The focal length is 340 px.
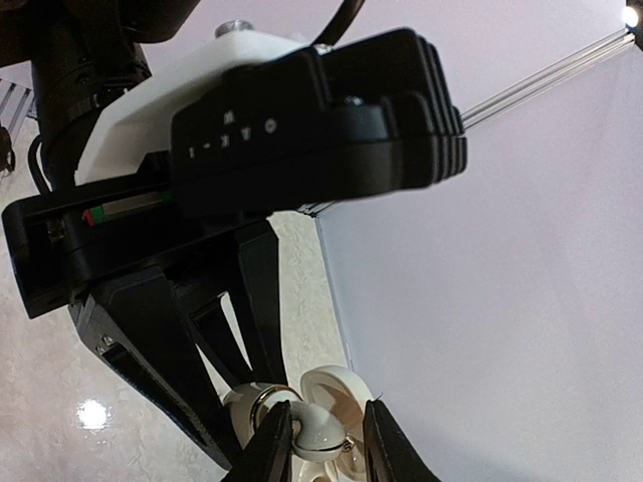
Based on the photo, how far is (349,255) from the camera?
0.851 meters

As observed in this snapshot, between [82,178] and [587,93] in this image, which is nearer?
[82,178]

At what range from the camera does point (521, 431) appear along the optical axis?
508mm

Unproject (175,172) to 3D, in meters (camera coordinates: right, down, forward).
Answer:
(-0.029, -0.013, 0.062)

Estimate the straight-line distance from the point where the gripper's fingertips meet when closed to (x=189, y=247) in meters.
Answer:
0.066

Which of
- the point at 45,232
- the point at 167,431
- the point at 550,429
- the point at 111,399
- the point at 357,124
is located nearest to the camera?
the point at 357,124

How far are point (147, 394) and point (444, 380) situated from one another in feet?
2.158

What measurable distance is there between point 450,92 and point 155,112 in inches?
28.31

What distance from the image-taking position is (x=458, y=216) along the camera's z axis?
0.693 m

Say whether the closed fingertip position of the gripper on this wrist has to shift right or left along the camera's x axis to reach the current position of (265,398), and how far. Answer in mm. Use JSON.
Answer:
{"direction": "left", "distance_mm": 18}

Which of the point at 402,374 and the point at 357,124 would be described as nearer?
the point at 357,124

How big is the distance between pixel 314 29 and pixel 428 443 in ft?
2.684

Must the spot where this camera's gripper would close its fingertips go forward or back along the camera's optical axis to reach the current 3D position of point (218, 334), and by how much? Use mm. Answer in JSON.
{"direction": "forward", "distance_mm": 44}

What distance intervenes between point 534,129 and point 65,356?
35.71 inches

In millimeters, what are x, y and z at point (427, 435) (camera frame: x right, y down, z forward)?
(222, 415, 623)

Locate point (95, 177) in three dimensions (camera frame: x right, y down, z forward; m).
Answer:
(-0.063, -0.017, 0.080)

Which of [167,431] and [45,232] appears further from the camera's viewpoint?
[167,431]

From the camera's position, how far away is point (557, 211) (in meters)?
0.560

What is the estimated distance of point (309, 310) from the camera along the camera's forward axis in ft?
2.397

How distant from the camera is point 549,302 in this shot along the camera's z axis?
540mm

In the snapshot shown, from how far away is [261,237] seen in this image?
0.382ft

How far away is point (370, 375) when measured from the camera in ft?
2.434

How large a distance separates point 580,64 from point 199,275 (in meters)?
0.846

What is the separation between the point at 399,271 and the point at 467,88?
43.2 cm

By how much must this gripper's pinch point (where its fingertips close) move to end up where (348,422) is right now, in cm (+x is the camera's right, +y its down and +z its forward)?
(0.7, 0.4, 0.2)

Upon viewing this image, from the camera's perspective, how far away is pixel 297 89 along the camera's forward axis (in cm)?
4.2

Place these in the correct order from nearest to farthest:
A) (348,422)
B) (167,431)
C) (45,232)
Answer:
(45,232), (348,422), (167,431)
